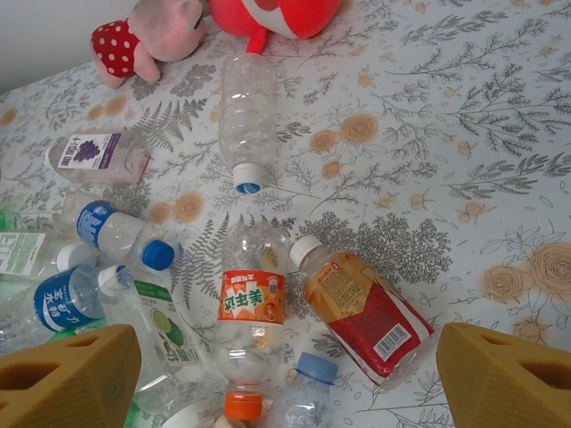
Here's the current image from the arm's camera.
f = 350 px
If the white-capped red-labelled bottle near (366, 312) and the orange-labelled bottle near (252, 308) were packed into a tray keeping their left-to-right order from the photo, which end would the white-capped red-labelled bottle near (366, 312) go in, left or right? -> right
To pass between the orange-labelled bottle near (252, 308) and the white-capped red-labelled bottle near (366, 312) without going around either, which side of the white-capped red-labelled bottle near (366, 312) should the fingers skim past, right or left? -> left
